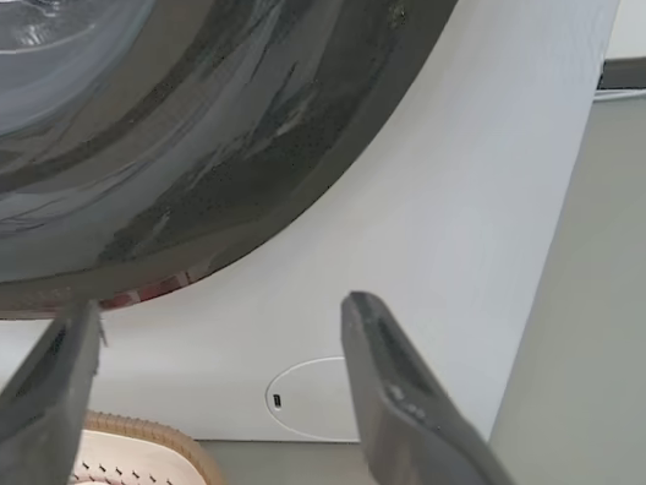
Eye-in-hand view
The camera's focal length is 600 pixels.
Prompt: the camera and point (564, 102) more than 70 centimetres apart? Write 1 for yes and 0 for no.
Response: 0

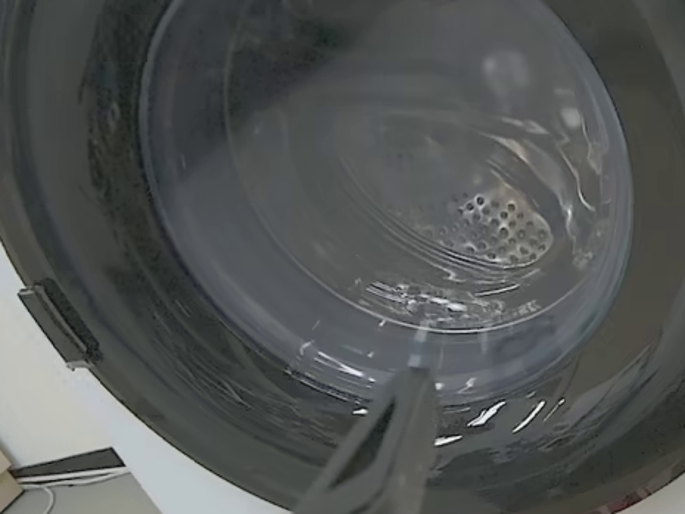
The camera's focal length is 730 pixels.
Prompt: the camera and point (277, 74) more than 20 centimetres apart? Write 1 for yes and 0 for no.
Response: 1

